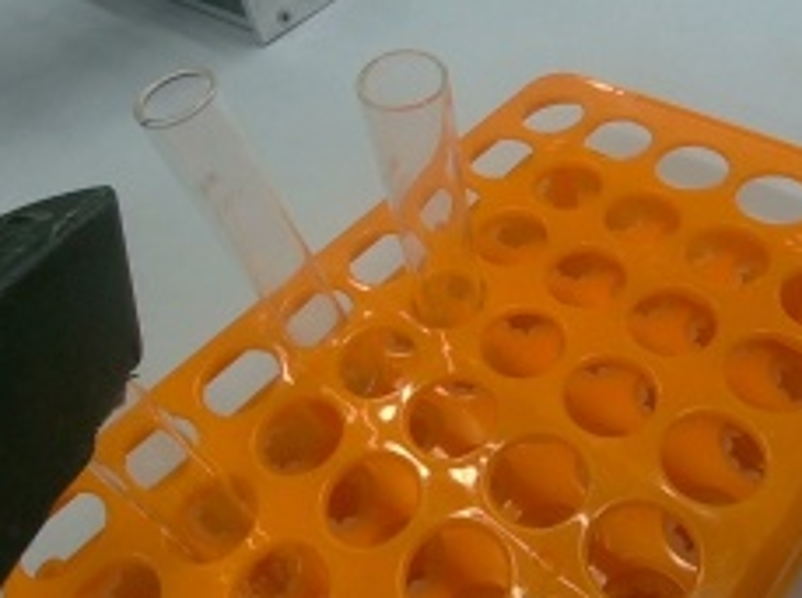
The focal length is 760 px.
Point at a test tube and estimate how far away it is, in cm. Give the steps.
Position in the image: (436, 215)
Edge pixels: (386, 196), (465, 180)
Span in the image = √((465 - 386)² + (196 - 180)²) = 81 px
Actual span ≈ 1.5 cm
Distance from the camera = focal length × actual span / span in the image = 760 × 1.5 / 81 = 14.1 cm
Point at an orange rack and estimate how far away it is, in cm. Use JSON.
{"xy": [572, 466], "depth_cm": 14.4}
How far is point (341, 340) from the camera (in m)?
0.172
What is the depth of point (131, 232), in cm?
29.1
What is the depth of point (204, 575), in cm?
13.9
